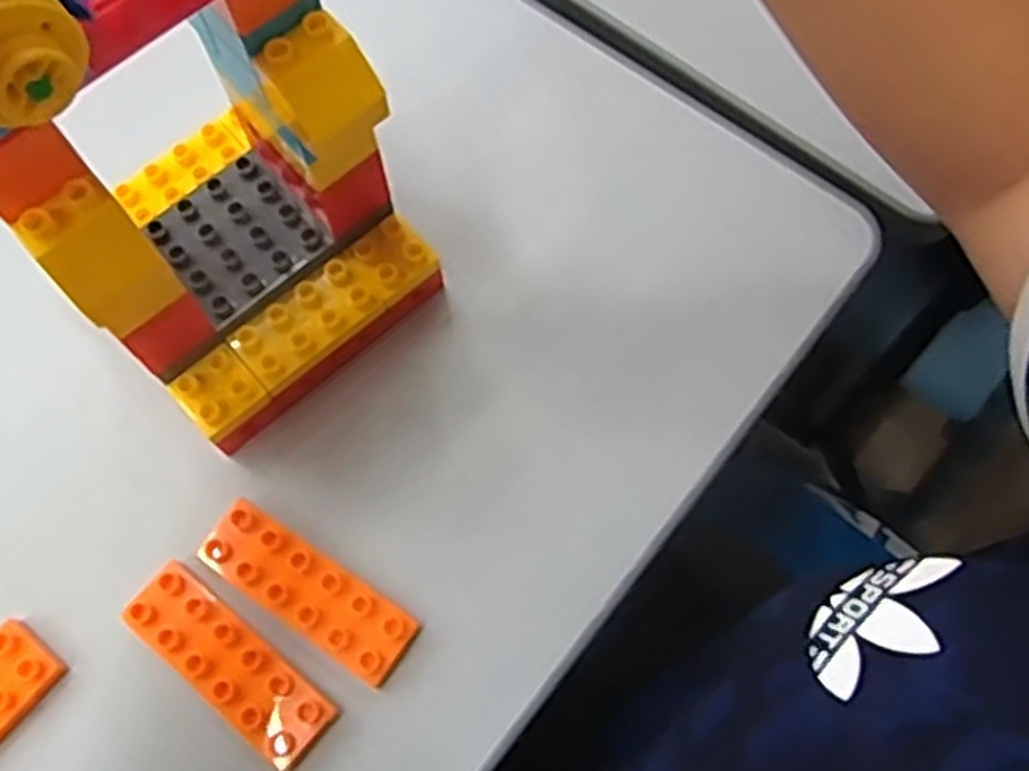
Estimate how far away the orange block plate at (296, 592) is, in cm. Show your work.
Opposite edges: (218, 522), (401, 657)
Physical size: about 9.6 cm
Apparent size = sqrt((401 - 218)^2 + (657 - 522)^2) = 227 px
Focal length: about 960 px
Distance = focal length * physical size / apparent size = 960 * 9.6 / 227 = 40.6 cm
